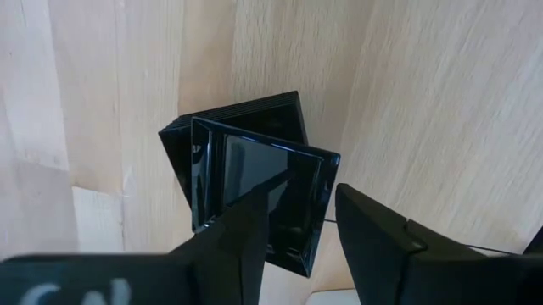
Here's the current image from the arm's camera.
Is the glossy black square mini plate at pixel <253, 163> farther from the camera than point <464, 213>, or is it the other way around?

point <464, 213>

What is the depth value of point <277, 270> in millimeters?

277 mm

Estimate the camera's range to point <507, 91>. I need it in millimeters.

189 mm

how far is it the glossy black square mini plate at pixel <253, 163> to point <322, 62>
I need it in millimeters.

103 mm

